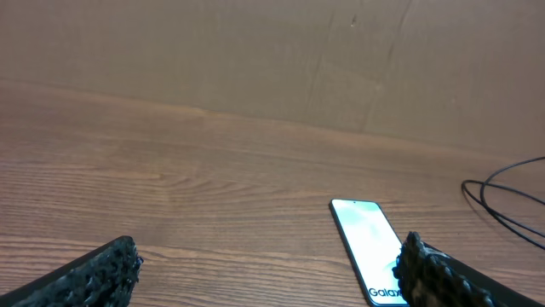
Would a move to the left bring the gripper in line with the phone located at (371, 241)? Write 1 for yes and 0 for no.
0

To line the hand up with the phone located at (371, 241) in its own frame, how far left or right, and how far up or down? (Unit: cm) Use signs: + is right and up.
[12.1, -17.3]

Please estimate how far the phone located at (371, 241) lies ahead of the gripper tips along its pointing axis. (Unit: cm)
18.6

